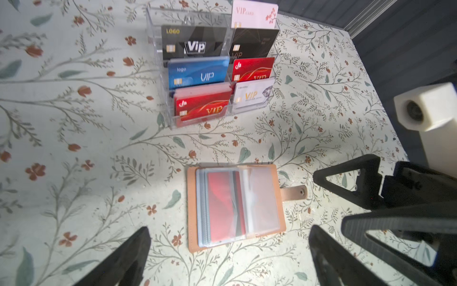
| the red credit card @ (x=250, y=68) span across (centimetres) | 3.4 |
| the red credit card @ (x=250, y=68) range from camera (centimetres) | 26.7 |
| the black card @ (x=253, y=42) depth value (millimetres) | 258 |
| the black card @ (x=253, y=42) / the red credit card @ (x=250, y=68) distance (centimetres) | 3.8 |
